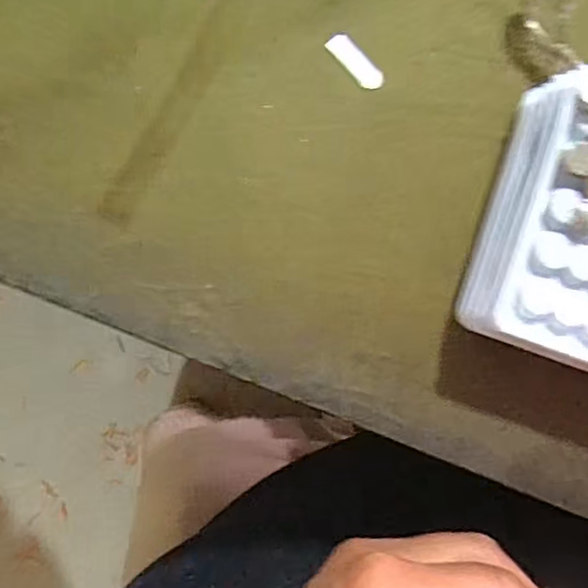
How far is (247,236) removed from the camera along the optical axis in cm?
21.3

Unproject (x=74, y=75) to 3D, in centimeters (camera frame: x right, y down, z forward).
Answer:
(-7.6, -7.6, 20.8)

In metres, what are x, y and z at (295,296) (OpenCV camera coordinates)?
(0.001, 0.001, 0.216)

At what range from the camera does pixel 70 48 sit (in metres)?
0.21

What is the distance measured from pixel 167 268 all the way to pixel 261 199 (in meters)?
0.04

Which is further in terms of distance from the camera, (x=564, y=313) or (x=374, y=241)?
(x=374, y=241)

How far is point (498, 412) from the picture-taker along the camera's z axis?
22.2cm

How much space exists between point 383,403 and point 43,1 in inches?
7.29

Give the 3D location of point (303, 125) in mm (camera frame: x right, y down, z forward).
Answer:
(3, -61, 217)

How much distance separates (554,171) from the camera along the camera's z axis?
197 millimetres

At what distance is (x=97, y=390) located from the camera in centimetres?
87.8

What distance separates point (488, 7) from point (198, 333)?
0.17m

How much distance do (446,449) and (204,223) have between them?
0.394 ft

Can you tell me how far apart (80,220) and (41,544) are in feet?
2.64

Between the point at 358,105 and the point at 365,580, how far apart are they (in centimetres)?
16.7

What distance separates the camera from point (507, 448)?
0.22 meters

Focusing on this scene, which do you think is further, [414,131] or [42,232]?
[414,131]

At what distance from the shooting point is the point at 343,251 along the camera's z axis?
0.22 metres

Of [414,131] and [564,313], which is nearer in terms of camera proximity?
[564,313]

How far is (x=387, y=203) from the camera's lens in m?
0.22

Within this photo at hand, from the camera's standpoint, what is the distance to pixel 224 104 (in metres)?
0.21
